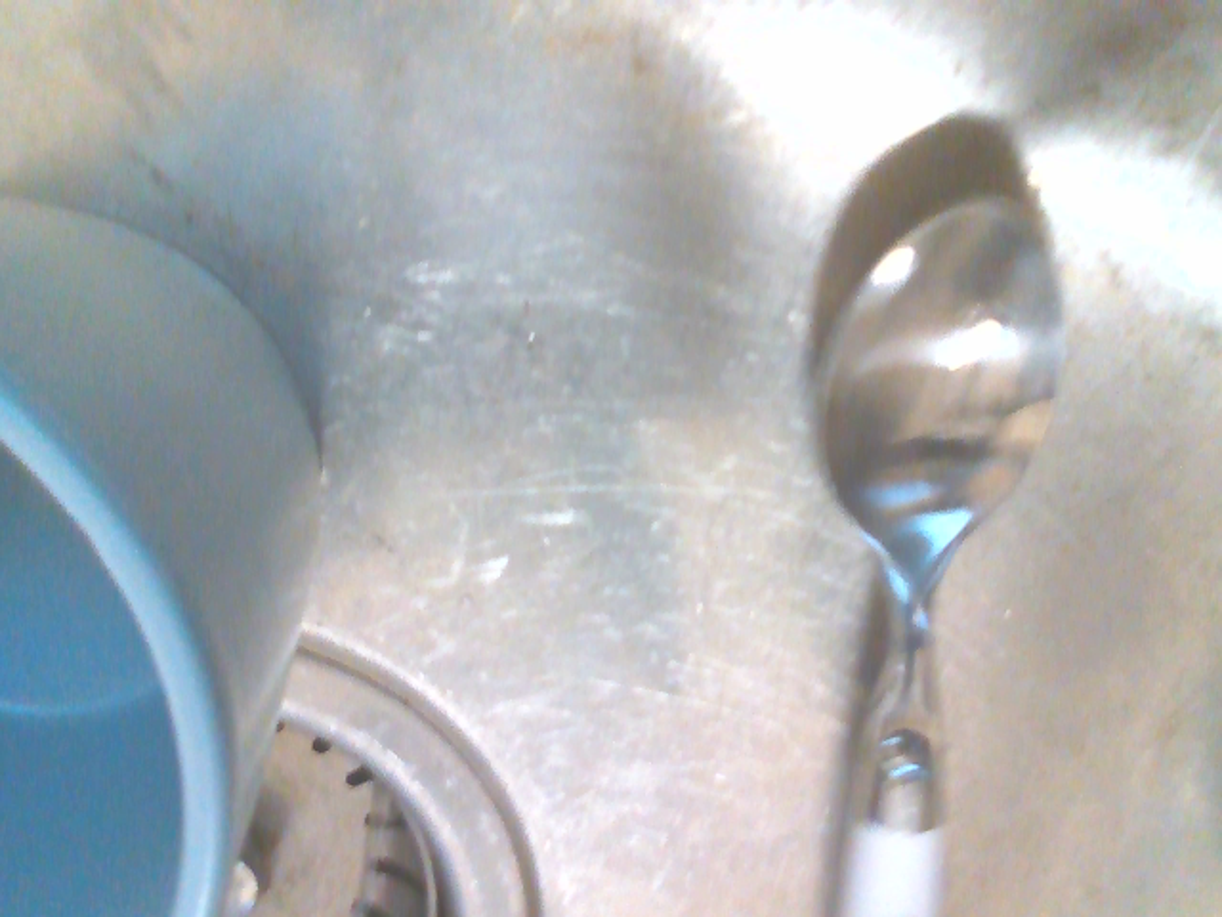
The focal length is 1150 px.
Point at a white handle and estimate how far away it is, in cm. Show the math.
Position in the image: (892, 868)
Opposite edges: (846, 871), (940, 871)
Span in pixels = 940 - 846 = 94 px
Real span ~ 1.5 cm
Distance = focal length * real span / span in pixels = 1150 * 1.5 / 94 = 18.4 cm
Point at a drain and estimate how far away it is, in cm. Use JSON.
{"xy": [384, 816], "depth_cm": 20.7}
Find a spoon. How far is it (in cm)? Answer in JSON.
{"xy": [944, 358], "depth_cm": 16.1}
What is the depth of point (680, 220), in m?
0.164
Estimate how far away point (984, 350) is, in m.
0.161
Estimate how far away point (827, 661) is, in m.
0.185
